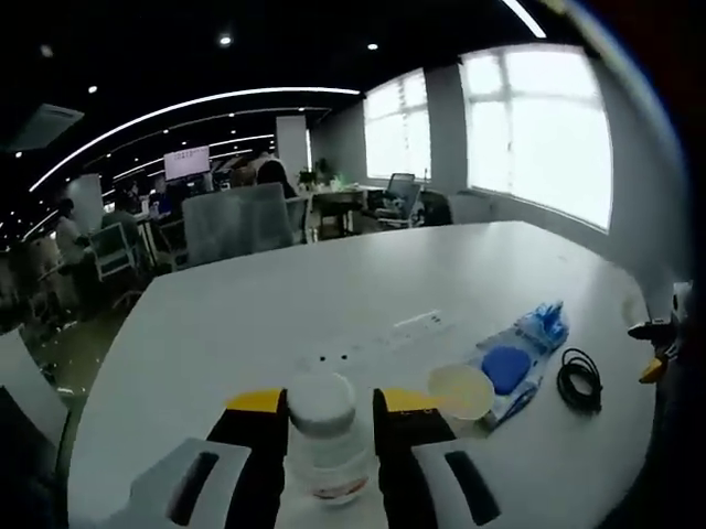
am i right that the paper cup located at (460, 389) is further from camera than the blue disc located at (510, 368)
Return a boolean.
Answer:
false
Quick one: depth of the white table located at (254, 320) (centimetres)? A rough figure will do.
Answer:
46 cm
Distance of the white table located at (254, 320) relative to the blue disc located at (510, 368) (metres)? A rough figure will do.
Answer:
0.47 m
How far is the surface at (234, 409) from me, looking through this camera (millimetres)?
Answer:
82 mm
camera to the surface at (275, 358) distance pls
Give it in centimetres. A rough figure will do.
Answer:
36 cm
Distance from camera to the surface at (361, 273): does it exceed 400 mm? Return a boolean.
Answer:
true
